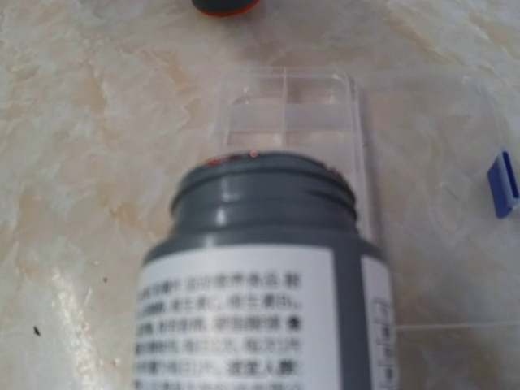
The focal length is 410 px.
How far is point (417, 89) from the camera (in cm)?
21.6
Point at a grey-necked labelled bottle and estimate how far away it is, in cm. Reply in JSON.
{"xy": [266, 294], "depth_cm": 6.0}
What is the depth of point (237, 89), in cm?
23.0
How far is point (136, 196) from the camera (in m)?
0.202
